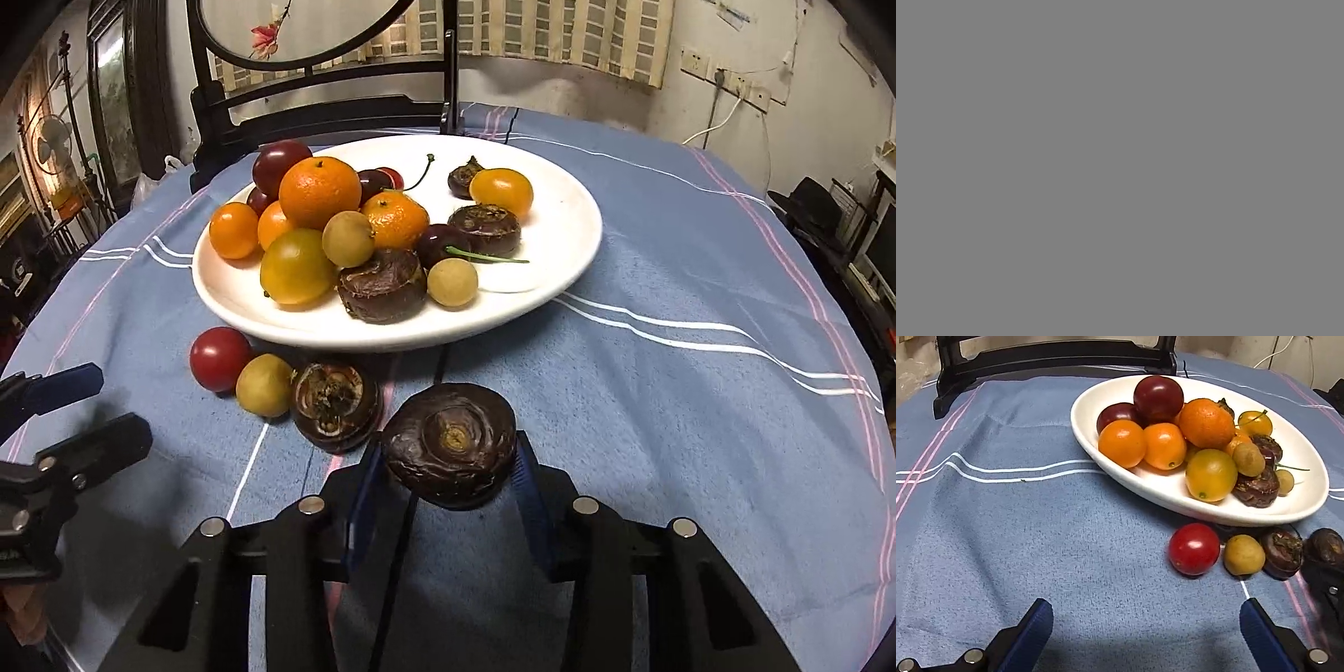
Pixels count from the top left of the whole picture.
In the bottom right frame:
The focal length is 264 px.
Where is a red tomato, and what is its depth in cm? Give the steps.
Position in the image: (1193, 548)
Edge pixels: (1174, 568), (1213, 529)
Size in the image = sqrt((1213 - 1174)^2 + (568 - 529)^2) = 55 px
True size: about 3.3 cm
Depth = focal length * true size / size in the image = 264 * 3.3 / 55 = 15.8 cm
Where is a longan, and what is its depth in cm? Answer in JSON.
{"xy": [1243, 554], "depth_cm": 15.4}
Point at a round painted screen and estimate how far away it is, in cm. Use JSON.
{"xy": [1058, 349], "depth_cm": 30.5}
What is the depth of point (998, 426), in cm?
23.6
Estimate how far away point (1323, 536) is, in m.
0.171
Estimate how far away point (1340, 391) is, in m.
0.847
